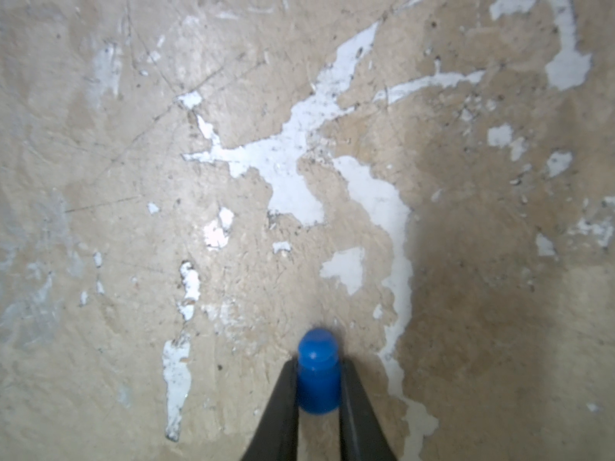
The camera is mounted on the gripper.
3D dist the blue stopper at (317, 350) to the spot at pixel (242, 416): 45 millimeters
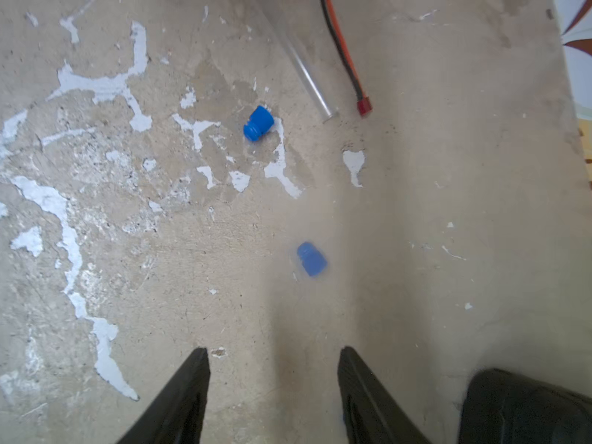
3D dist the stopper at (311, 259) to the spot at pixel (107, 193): 140 millimeters
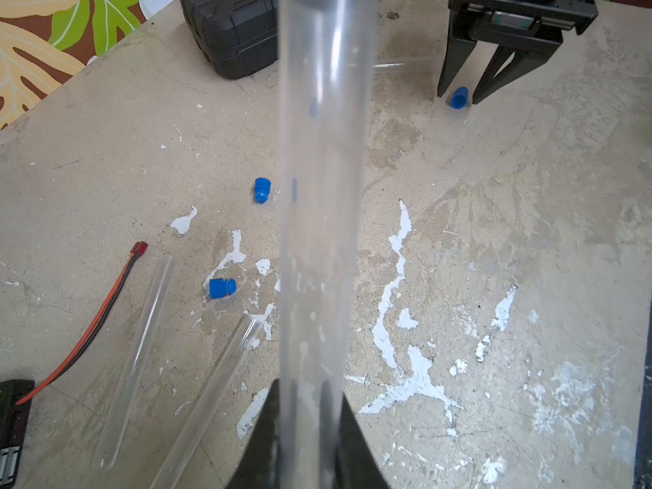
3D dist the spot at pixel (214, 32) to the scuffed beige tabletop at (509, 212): 361 millimeters
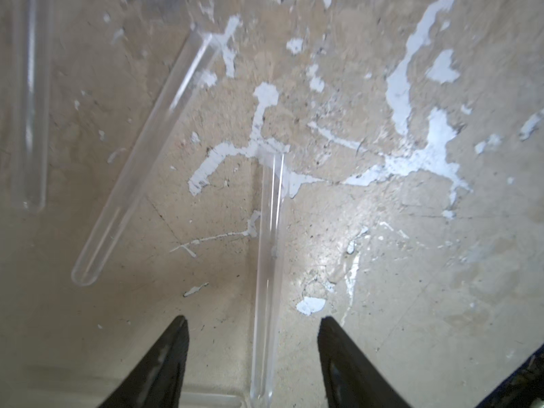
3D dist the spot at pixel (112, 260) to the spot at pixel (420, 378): 208 millimeters
